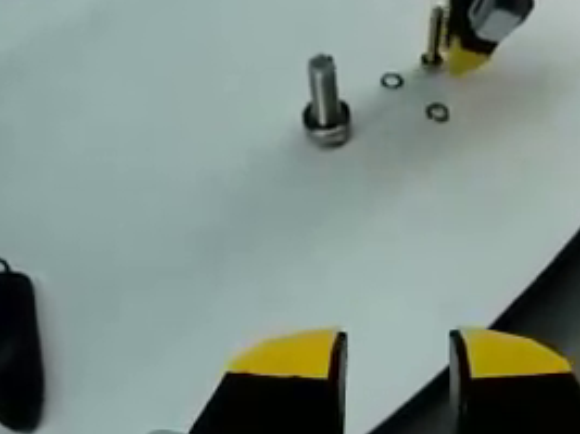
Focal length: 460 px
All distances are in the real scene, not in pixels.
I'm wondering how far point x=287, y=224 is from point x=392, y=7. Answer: Around 10.1 inches.
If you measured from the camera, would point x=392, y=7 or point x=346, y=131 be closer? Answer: Point x=346, y=131.
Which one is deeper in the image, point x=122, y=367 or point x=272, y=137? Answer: Point x=272, y=137.
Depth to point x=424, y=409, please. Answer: Around 9.4 inches.
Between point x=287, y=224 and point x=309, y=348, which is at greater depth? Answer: Point x=287, y=224.
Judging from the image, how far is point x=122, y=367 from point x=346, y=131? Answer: Around 8.9 inches.
